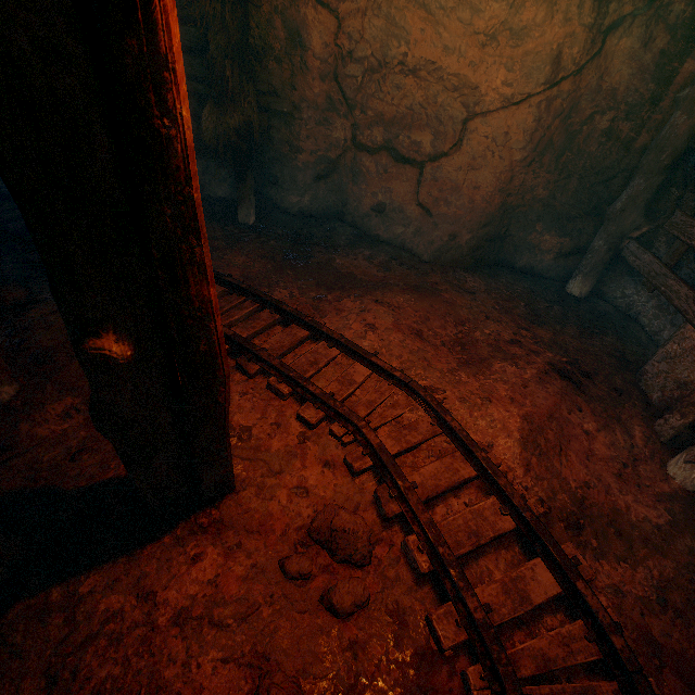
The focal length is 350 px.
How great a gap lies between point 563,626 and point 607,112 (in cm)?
578

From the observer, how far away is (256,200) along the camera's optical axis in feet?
21.5

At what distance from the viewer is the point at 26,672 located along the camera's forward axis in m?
1.66

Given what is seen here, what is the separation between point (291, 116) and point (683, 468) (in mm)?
6346

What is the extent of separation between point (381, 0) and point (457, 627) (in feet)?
20.3

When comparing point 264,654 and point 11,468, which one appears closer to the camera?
point 264,654

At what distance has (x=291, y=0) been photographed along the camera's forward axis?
437 centimetres

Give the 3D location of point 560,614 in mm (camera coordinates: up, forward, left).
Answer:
(-1683, 2193, -1347)

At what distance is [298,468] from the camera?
2.62 metres

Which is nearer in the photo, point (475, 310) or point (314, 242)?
point (475, 310)

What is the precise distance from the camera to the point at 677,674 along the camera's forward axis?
2037mm

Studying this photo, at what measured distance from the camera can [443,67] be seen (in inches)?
176

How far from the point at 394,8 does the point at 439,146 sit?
164 centimetres

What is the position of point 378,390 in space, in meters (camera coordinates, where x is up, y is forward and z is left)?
(-0.40, 3.22, -0.29)

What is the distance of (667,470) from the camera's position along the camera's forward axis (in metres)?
3.15

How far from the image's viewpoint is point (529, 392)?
343 cm

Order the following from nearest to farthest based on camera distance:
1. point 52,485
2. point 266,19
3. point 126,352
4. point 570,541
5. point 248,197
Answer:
1. point 126,352
2. point 52,485
3. point 570,541
4. point 266,19
5. point 248,197

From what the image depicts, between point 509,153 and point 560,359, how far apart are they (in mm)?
2930

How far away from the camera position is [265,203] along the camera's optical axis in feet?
21.3

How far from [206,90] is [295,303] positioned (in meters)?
3.52

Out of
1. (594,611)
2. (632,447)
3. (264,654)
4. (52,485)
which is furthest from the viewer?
(632,447)

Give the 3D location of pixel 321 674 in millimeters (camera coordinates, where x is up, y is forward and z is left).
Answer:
(-1647, 1748, 128)

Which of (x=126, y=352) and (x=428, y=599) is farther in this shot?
(x=428, y=599)
